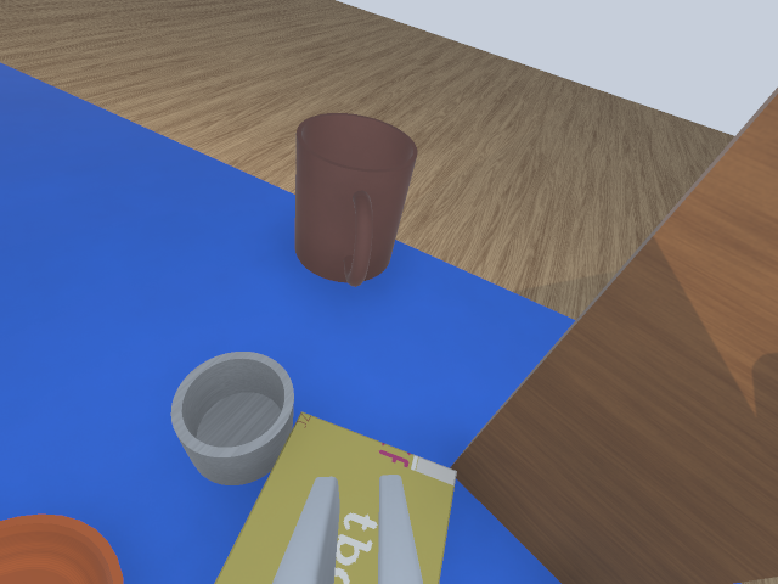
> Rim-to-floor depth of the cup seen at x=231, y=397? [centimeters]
3.2
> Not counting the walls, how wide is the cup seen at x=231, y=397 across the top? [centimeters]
4.2
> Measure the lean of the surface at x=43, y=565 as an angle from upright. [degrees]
64
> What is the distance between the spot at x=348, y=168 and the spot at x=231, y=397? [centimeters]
13.9
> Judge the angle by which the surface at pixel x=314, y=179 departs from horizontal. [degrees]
90
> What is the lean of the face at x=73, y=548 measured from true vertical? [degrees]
46
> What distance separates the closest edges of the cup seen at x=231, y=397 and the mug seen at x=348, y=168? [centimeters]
6.9
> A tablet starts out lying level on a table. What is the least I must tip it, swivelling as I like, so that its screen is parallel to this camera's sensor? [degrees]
45
